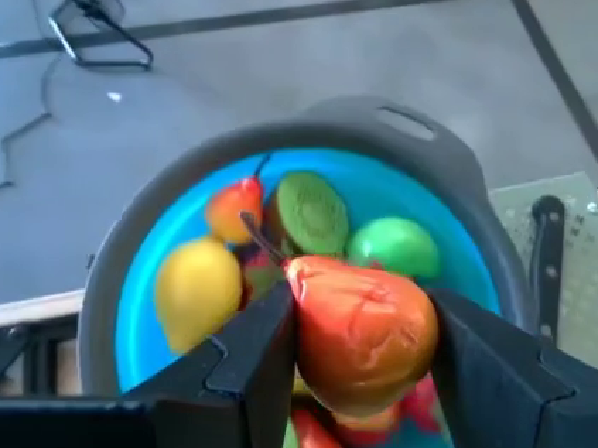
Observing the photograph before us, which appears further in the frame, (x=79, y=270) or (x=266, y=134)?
(x=79, y=270)

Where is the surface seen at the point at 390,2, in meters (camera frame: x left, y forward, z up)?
(-0.384, 1.895, 0.925)

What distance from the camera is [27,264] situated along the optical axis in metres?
1.346

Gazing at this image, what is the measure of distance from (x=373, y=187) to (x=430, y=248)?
0.167ft

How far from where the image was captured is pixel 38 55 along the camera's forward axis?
5.480ft

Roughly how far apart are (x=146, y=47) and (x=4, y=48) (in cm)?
52.9

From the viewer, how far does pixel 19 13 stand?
1.753m

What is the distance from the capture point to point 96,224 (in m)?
1.403

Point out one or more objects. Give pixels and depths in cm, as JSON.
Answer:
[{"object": "glossy orange-red plastic toy fruit", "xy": [365, 324], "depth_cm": 8.7}, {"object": "round blue plastic bowl", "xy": [467, 252], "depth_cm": 23.2}]

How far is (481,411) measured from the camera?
0.073 metres

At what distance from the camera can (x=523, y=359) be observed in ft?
0.218

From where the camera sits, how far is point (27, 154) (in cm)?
150.0

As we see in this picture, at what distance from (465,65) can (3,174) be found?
168.0 centimetres

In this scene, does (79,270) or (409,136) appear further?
(79,270)

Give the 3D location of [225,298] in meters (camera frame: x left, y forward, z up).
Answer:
(0.034, 0.216, -0.035)

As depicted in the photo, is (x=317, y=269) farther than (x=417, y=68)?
No

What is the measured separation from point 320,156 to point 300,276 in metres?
0.163

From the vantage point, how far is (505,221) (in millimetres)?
307
